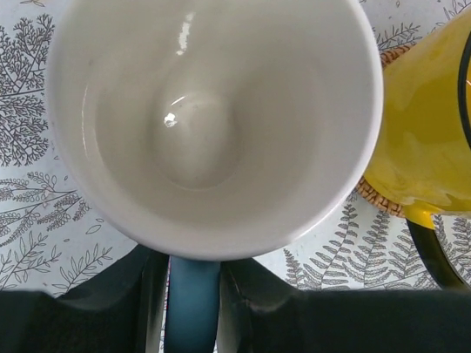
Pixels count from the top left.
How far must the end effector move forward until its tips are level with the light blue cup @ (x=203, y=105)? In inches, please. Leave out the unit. 1.5
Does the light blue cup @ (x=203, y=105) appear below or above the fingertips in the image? above
